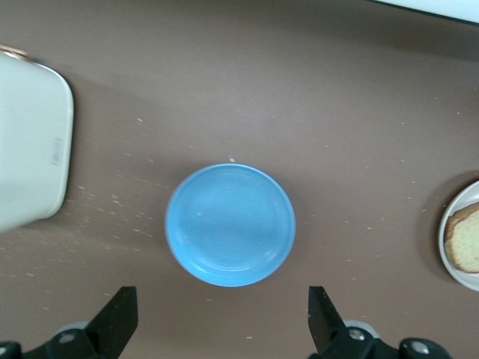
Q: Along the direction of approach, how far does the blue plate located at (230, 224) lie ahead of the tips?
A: In the gripper's forward direction, the gap from the tips to the blue plate measures 12 inches.
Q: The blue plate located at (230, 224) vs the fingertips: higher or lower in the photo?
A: The blue plate located at (230, 224) is higher in the photo.
